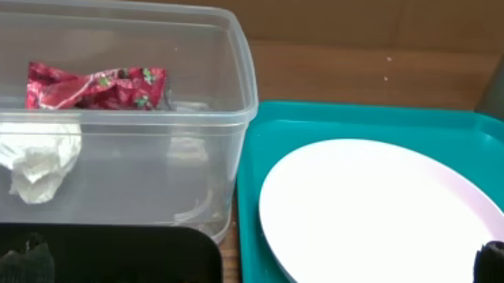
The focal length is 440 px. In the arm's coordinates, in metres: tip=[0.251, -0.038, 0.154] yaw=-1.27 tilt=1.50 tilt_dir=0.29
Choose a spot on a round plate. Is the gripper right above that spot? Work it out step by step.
Round plate: at (380, 223)
Going straight down, the gripper lands: below the picture
Offset right in the picture ≈ 0.110 m
Offset up in the picture ≈ 0.176 m
Picture right, in the arm's axes = (cos(yaw), sin(yaw)) = (cos(-1.27), sin(-1.27)) = (0.296, -0.955)
Picture up, in the arm's axes = (-sin(yaw), cos(yaw)) = (0.955, 0.296)
Move = offset right × picture right + offset up × picture up = 0.110 × (0.296, -0.955) + 0.176 × (0.955, 0.296) = (0.201, -0.053) m
Target = tip + move = (0.251, -0.038) + (0.201, -0.053) = (0.452, -0.091) m
Length of the move = √(0.201² + (-0.053)²) = 0.208 m
Lined up (within 0.02 m)? 0.208 ≥ 0.02, so no
